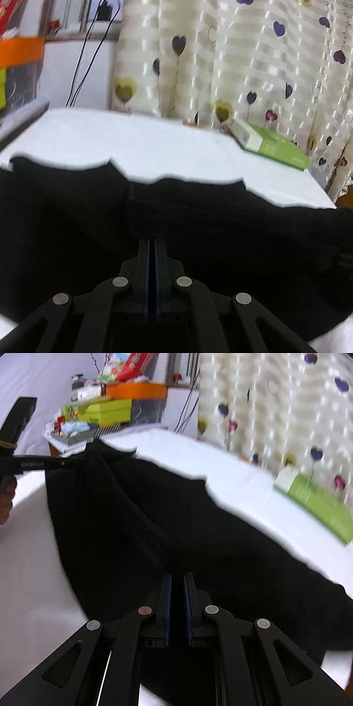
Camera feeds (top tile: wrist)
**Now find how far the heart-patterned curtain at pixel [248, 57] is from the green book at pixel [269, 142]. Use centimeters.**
27.4 cm.

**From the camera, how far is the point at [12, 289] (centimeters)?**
8.1 cm.

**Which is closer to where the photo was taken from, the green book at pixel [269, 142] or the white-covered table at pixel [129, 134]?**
The white-covered table.

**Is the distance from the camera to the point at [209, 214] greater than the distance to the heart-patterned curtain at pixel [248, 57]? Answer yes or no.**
No.

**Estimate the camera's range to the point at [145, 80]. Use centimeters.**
42.5 cm.

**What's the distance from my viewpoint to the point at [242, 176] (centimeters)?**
33.8 cm.

